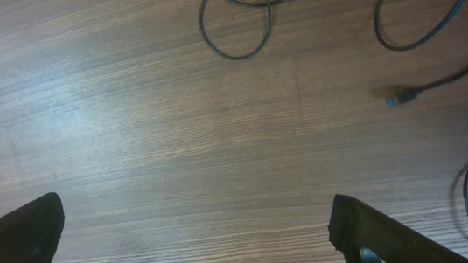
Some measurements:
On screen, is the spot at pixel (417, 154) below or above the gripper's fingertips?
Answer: The spot at pixel (417, 154) appears above the gripper's fingertips in the photo.
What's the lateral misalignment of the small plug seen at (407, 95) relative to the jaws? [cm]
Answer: It's 25.5 cm right.
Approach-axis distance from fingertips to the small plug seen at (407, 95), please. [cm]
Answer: 25.4 cm along the approach axis.
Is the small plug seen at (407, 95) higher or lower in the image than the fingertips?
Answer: The small plug seen at (407, 95) is higher in the image.
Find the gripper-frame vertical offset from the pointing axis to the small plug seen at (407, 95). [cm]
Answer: Move 6.3 cm down.
